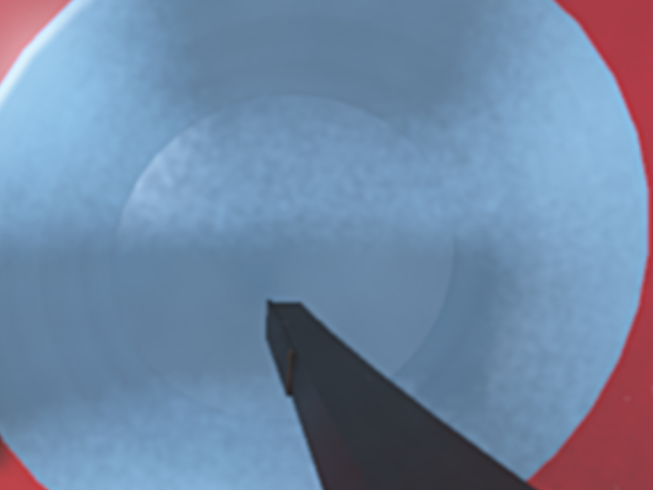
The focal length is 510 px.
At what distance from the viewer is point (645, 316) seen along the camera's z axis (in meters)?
0.177

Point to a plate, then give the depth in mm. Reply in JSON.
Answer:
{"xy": [309, 178], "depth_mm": 131}

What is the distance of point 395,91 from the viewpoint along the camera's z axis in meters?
0.128

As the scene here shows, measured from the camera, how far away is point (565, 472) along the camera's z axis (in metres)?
0.187

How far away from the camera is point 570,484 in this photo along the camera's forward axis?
189mm

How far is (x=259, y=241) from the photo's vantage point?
13.2 centimetres
